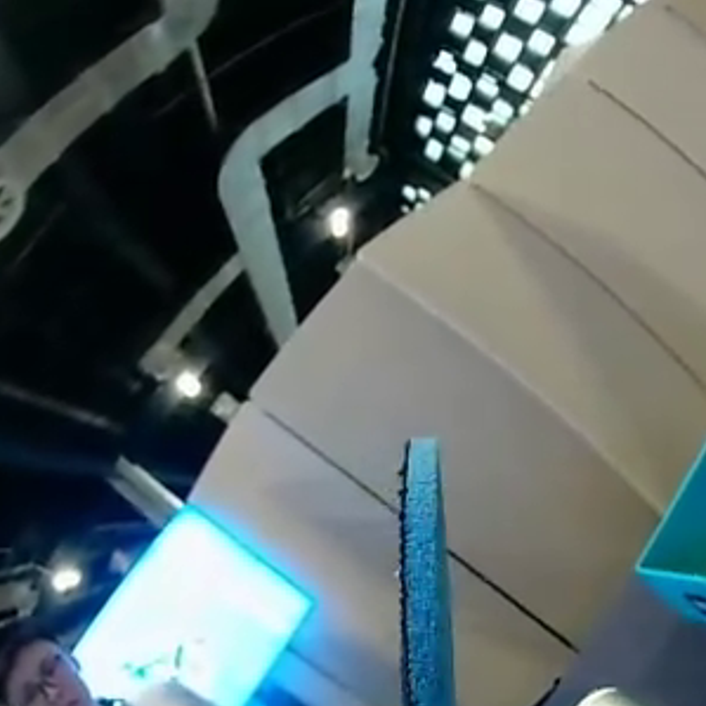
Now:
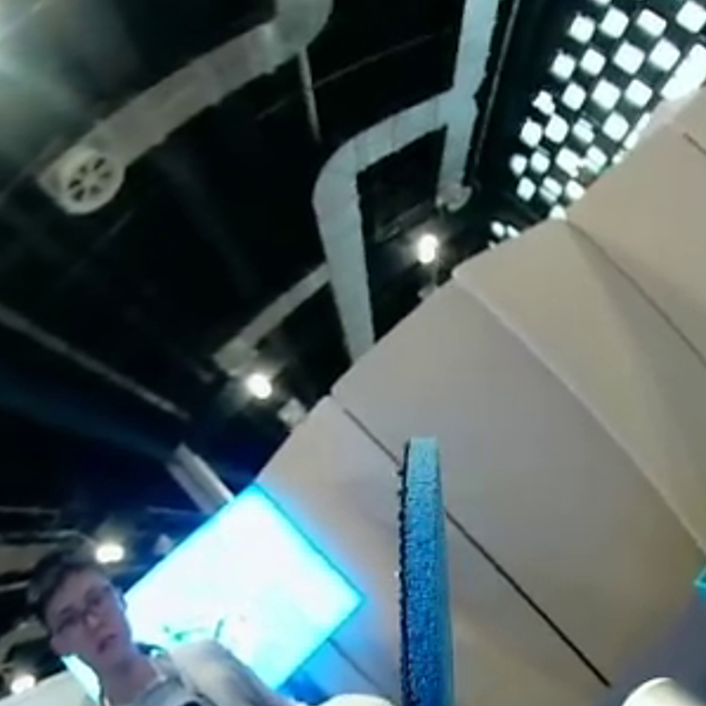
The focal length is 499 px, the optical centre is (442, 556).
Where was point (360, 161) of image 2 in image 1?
[262, 146]
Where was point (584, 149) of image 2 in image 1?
[489, 104]
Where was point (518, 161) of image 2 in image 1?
[423, 123]
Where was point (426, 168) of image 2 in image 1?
[327, 145]
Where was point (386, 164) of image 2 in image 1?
[288, 144]
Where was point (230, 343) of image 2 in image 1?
[153, 347]
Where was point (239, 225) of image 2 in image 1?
[146, 229]
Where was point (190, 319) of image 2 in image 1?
[109, 332]
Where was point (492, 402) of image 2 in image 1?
[415, 381]
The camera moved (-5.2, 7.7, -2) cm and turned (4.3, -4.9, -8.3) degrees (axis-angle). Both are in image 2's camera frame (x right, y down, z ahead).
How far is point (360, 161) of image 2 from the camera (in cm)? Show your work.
Match in image 1: (262, 146)
Lens distortion: too large to triangulate
Estimated depth ≈ 408.3 cm
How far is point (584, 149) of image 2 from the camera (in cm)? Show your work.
Match in image 1: (489, 104)
Lens distortion: too large to triangulate
Estimated depth ≈ 414.7 cm
